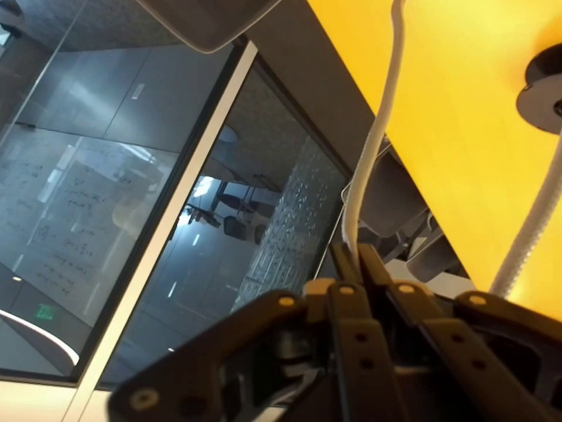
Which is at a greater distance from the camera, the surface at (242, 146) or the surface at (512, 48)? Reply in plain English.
For the surface at (242, 146) versus the surface at (512, 48), the deeper object is the surface at (242, 146).
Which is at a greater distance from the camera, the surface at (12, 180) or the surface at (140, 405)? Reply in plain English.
For the surface at (12, 180) versus the surface at (140, 405), the deeper object is the surface at (12, 180).
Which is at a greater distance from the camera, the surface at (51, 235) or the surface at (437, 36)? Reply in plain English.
For the surface at (51, 235) versus the surface at (437, 36), the deeper object is the surface at (51, 235).
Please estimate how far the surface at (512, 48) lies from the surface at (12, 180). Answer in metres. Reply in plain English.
The surface at (512, 48) and the surface at (12, 180) sit about 3.71 m from each other.
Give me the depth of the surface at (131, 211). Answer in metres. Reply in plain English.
The surface at (131, 211) has a depth from the camera of 2.89 m.
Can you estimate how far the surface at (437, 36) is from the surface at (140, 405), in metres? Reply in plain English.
Measured in 3D, the distance from the surface at (140, 405) to the surface at (437, 36) is 0.92 m.
